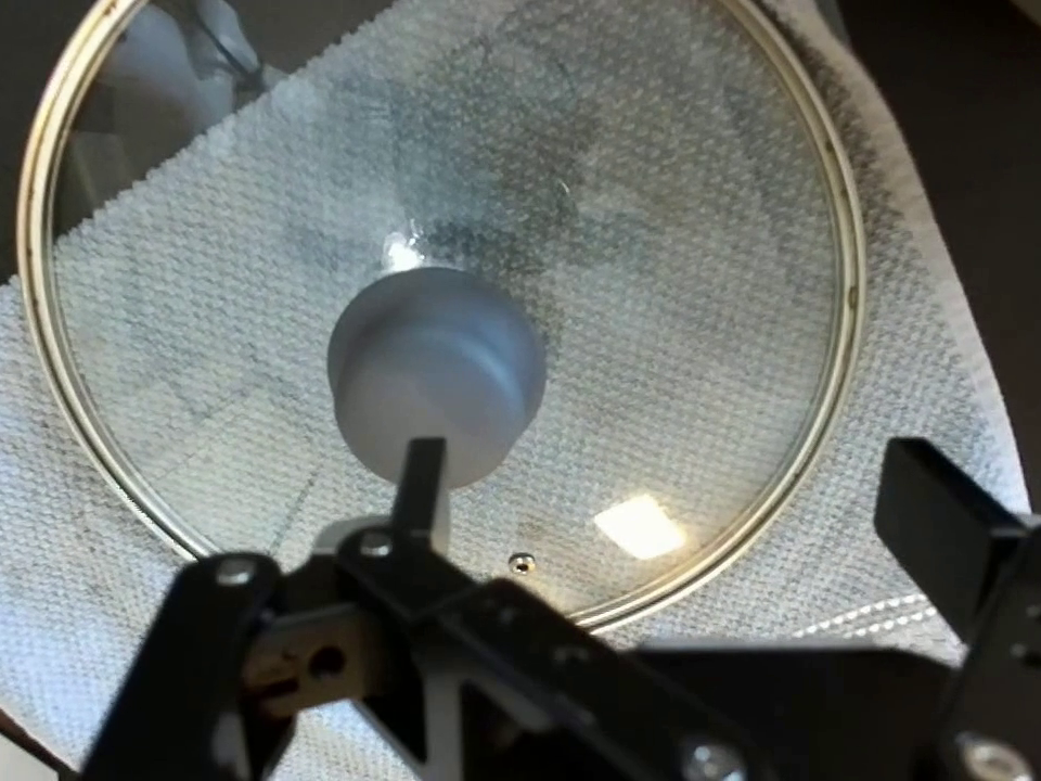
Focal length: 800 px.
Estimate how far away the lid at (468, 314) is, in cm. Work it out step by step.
Physical span ≈ 26.9 cm
Edges: (30, 314), (859, 314)
Span in pixels = 859 - 30 = 829 px
Depth = focal length * physical span / span in pixels = 800 * 26.9 / 829 = 26.0 cm
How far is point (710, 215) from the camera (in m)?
0.245
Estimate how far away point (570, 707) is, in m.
0.078
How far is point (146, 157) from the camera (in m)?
0.242
